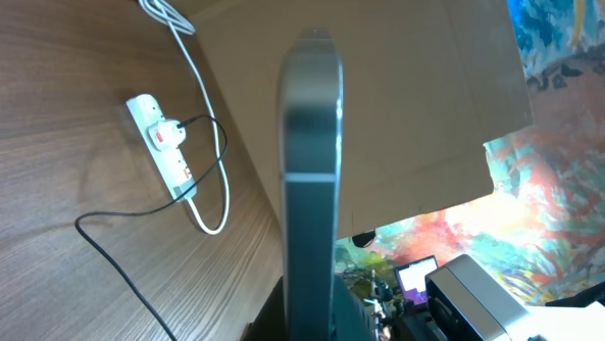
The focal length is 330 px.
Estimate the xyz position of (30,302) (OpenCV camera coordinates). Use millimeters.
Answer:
(-288, 140, 353)

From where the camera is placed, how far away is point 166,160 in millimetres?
607

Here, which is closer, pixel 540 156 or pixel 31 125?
pixel 31 125

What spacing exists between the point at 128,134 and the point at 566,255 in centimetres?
321.0

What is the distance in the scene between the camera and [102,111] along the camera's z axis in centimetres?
53.4

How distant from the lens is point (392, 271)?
258.0 centimetres

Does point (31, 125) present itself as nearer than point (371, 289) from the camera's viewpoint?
Yes

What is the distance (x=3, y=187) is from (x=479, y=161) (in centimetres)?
101.5

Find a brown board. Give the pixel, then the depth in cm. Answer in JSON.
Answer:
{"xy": [423, 102], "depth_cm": 90.9}

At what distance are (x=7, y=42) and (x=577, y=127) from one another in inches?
118.98

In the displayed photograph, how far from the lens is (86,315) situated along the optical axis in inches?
15.83

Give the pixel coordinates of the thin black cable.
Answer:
[132, 285]

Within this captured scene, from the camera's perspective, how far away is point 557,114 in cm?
230.3

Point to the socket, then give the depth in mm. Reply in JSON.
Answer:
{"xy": [173, 168], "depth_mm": 616}

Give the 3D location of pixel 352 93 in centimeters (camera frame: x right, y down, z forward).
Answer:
(14.1, -21.6, 92.8)

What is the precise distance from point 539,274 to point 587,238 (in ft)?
1.48

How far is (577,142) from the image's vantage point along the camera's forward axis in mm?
2332

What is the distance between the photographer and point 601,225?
2465 millimetres

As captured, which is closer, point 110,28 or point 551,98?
point 110,28

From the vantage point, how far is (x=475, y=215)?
8.268ft
